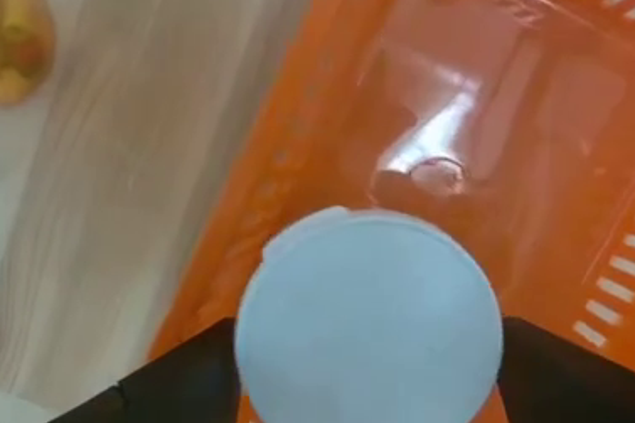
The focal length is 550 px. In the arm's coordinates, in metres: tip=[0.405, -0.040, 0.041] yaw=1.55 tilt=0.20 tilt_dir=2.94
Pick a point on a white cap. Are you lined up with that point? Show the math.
White cap: at (371, 334)
Where the gripper would land: (368, 337)
Offset right in the picture ≈ -0.001 m
Offset up in the picture ≈ 0.005 m
Picture right, in the arm's axes = (cos(yaw), sin(yaw)) = (cos(1.55), sin(1.55)) = (0.021, 1.000)
Picture up, in the arm's axes = (-sin(yaw), cos(yaw)) = (-1.000, 0.021)
Move = offset right × picture right + offset up × picture up = -0.001 × (0.021, 1.000) + 0.005 × (-1.000, 0.021) = (-0.005, -0.001) m
Goal = tip + move = (0.405, -0.040) + (-0.005, -0.001) = (0.400, -0.041) m
Distance to move = √((-0.005)² + (-0.001)²) = 0.005 m
Lined up (within 0.02 m)? 0.005 < 0.02, so yes
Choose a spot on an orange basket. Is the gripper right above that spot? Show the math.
Orange basket: at (573, 95)
Where the gripper would land: (368, 337)
Offset right in the picture ≈ 0.063 m
Offset up in the picture ≈ 0.052 m
Picture right, in the arm's axes = (cos(yaw), sin(yaw)) = (cos(1.55), sin(1.55)) = (0.021, 1.000)
Picture up, in the arm's axes = (-sin(yaw), cos(yaw)) = (-1.000, 0.021)
Move = offset right × picture right + offset up × picture up = 0.063 × (0.021, 1.000) + 0.052 × (-1.000, 0.021) = (-0.051, 0.064) m
Goal = tip + move = (0.405, -0.040) + (-0.051, 0.064) = (0.354, 0.024) m
Distance to move = √((-0.051)² + 0.064²) = 0.082 m
Lined up (within 0.02 m)? 0.082 ≥ 0.02, so no
